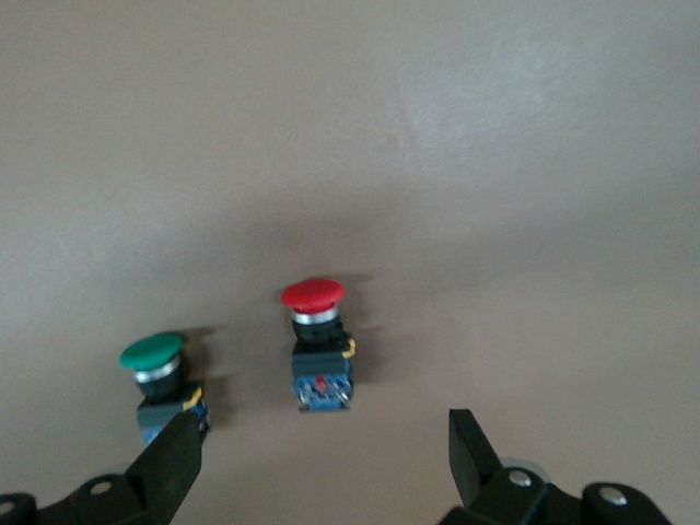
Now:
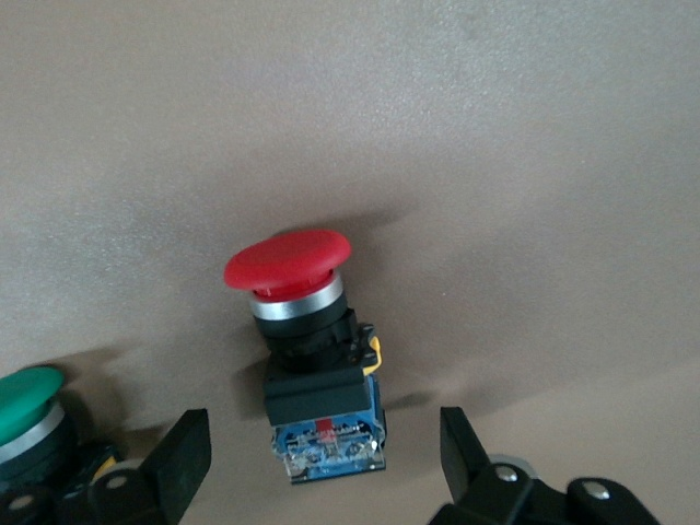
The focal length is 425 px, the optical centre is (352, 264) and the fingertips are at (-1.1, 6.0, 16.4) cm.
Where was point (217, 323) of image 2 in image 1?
[269, 320]
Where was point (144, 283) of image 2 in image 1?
[233, 296]
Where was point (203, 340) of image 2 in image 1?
[261, 330]
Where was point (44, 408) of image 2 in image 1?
[173, 356]
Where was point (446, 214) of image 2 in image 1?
[398, 277]
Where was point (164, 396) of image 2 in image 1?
[234, 358]
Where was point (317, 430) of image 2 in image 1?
[316, 382]
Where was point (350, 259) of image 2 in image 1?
[345, 297]
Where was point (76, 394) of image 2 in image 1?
[185, 351]
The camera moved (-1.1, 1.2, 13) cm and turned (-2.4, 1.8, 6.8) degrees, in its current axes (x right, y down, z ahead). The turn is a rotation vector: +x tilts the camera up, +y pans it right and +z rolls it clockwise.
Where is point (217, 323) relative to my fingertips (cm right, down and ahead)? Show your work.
In image 1: (269, 320)
Lens distortion: small
Without the rotation = (269, 320) rotated by (2.4, -1.8, -6.8) degrees = (262, 313)
Disparity in x = 262 - 217 = 45 px
Pixels from centre = 262 - 352 = -90 px
Depth = (focal length * move right - pixels from centre * move ahead) / disparity = (425 * (-1.1) - (-90) * 13) / 45 = (-467.5 - (-1170)) / 45 = 702.5 / 45 = 15.6 cm
Right of the camera = (x - centre x) * depth / focal length = (217 - 352) * 15.6 / 425 = -5.0 cm
Down from the camera = (y - centre y) * depth / focal length = (323 - 264) * 15.6 / 425 = 2.2 cm
Offset = (right, down, depth) - fingertips = (-5.0, 2.2, 15.6) - (-1.1, 6.0, 16.4) = (-3.9, -3.8, -0.8) cm
Between the fingers? no
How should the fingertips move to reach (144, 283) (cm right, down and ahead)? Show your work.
In image 1: (233, 296)
Lens distortion: small
Without the rotation = (233, 296) rotated by (2.4, -1.8, -6.8) degrees = (222, 293)
Disparity in x = 222 - 144 = 78 px
Pixels from centre = 222 - 352 = -130 px
Depth = (focal length * move right - pixels from centre * move ahead) / disparity = (425 * (-1.1) - (-130) * 13) / 78 = (-467.5 - (-1690)) / 78 = 1222.5 / 78 = 15.7 cm
Right of the camera = (x - centre x) * depth / focal length = (144 - 352) * 15.7 / 425 = -7.7 cm
Down from the camera = (y - centre y) * depth / focal length = (283 - 264) * 15.7 / 425 = 0.7 cm
Offset = (right, down, depth) - fingertips = (-7.7, 0.7, 15.7) - (-1.1, 6.0, 16.4) = (-6.6, -5.3, -0.7) cm
Between the fingers? no
